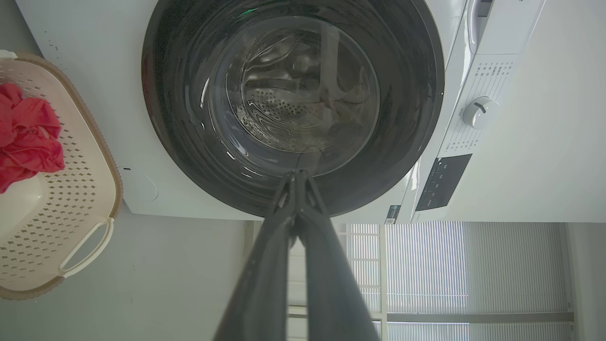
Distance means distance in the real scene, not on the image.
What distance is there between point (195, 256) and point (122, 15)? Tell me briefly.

The Euclidean distance from point (195, 256) to point (122, 15) measures 94.8cm.

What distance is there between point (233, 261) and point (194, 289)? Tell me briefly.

The Euclidean distance from point (233, 261) to point (194, 289) measures 40.5cm.

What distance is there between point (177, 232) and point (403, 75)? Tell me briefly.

The Euclidean distance from point (177, 232) to point (403, 75) measures 92.4cm.

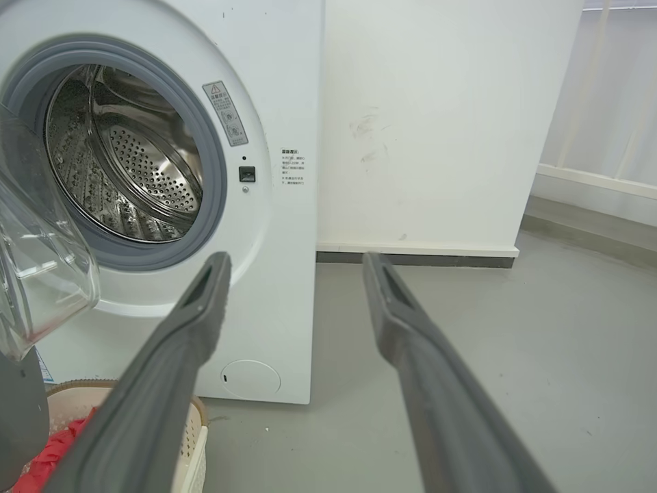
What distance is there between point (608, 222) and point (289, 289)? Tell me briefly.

The Euclidean distance from point (608, 222) to point (289, 289) measures 152.5cm.

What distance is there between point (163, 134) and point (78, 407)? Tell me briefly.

The Euclidean distance from point (163, 134) to point (78, 407) measures 61.5cm.

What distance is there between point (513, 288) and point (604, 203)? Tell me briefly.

The Euclidean distance from point (513, 288) to point (604, 203) measures 72.3cm.

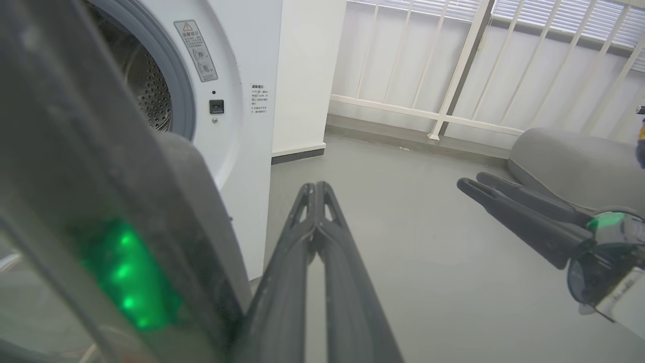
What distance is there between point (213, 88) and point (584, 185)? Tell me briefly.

The Euclidean distance from point (213, 88) to point (584, 185) measures 134.7cm.

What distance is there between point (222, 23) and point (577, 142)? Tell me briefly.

The Euclidean distance from point (222, 23) to point (577, 142) measures 150.3cm.

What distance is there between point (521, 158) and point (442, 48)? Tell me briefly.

The Euclidean distance from point (521, 158) to point (442, 48) measures 76.7cm.

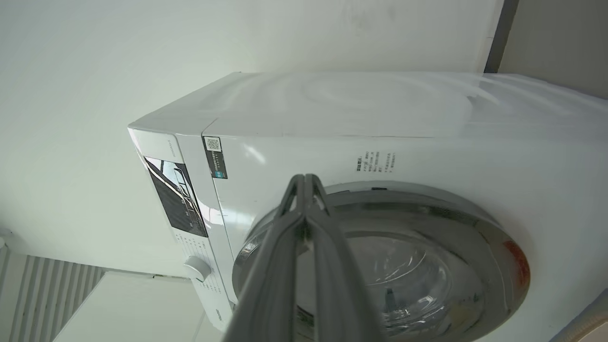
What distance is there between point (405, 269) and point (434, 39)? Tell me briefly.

The Euclidean distance from point (405, 269) to point (434, 39) measures 72.0cm.

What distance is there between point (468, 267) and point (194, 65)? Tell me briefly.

The Euclidean distance from point (468, 267) to point (194, 65) measures 92.3cm.

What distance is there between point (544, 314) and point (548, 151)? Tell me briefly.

The Euclidean distance from point (544, 314) to point (548, 151) measures 41.6cm.

